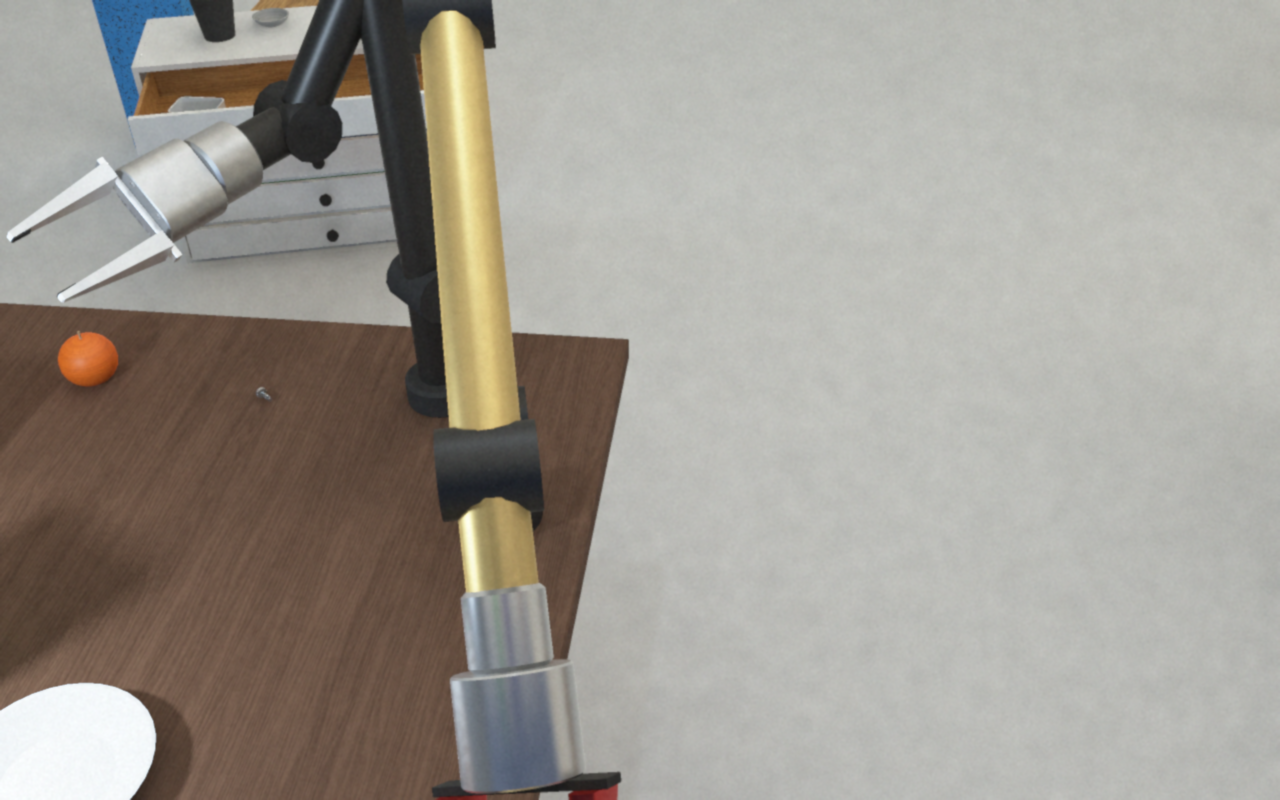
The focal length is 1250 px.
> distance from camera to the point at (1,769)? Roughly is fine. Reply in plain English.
Around 1.0 metres.
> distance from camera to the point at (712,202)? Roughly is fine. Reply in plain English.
Around 3.0 metres.
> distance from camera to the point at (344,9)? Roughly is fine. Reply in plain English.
Around 1.1 metres.
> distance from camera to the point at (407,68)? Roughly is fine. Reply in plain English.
Around 1.1 metres.
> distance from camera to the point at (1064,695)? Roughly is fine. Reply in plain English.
Around 1.9 metres.
